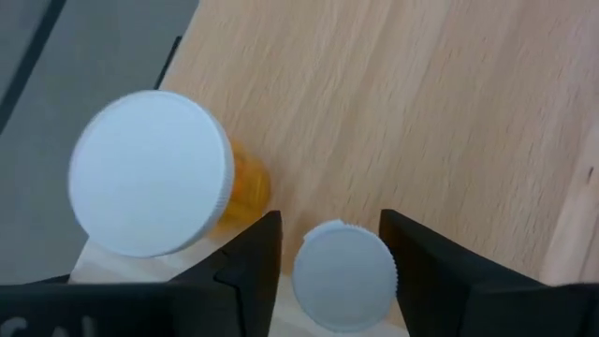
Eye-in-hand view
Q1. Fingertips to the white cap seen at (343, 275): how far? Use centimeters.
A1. 3.6 cm

